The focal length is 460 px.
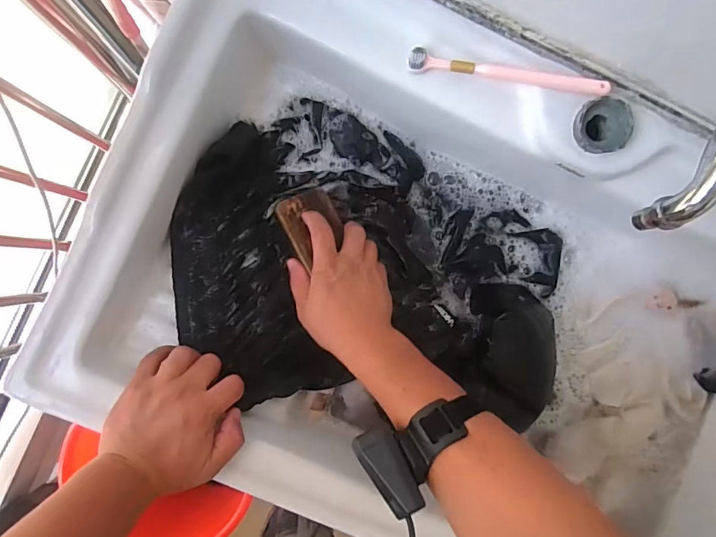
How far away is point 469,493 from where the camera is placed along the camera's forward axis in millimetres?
350

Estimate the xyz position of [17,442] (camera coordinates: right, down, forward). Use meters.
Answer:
(-0.765, 0.391, 1.038)

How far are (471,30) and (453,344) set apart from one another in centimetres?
33.2

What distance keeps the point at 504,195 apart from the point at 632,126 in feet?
0.52

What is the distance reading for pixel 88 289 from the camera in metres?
0.44

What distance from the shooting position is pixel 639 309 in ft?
1.88

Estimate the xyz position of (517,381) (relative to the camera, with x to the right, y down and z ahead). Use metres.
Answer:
(0.174, 0.124, 0.506)

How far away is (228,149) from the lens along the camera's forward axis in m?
0.52

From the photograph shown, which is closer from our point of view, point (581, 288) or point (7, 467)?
point (581, 288)

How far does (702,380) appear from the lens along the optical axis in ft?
1.97

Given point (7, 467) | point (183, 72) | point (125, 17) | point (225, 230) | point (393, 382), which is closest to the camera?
point (393, 382)

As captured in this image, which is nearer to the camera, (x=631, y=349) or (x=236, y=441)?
(x=236, y=441)

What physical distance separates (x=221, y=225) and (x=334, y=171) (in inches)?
5.85

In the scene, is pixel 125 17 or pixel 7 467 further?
pixel 7 467

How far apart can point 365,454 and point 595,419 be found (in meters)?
0.37

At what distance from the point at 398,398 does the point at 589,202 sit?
35.2 cm

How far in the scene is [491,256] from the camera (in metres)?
0.57

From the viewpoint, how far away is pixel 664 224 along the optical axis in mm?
315

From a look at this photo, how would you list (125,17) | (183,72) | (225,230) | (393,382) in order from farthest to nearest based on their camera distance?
(125,17) → (225,230) → (183,72) → (393,382)

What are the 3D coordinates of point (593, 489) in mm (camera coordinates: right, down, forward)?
(297, 280, 585)

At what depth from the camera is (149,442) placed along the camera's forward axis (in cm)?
39.7

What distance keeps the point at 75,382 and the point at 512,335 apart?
45.5 centimetres

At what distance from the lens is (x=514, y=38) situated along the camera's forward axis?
0.44m
